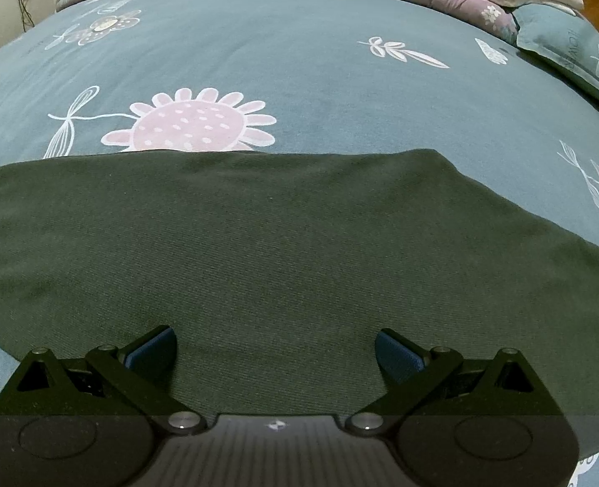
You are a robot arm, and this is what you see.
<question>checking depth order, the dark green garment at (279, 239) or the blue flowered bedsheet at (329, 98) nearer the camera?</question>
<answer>The dark green garment.</answer>
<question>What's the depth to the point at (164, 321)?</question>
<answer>14.0 cm.</answer>
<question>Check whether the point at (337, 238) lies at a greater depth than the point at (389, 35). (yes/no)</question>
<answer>No.</answer>
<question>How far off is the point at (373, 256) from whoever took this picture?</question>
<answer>17.0 cm.</answer>
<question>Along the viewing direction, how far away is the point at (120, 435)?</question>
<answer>4.2 cm.</answer>
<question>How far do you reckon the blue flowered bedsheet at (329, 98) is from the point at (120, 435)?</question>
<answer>29.0 cm.</answer>
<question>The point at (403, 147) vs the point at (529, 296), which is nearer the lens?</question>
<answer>The point at (529, 296).</answer>
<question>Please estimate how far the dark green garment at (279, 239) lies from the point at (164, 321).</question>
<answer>7.5 cm.</answer>
